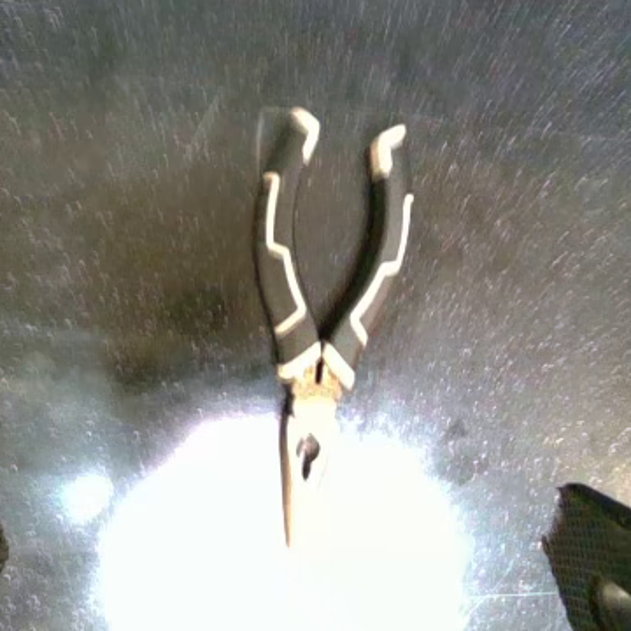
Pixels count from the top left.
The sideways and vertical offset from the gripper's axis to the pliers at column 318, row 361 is 1.4cm right and 3.5cm down.
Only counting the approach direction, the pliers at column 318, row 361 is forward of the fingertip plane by 11.4cm.
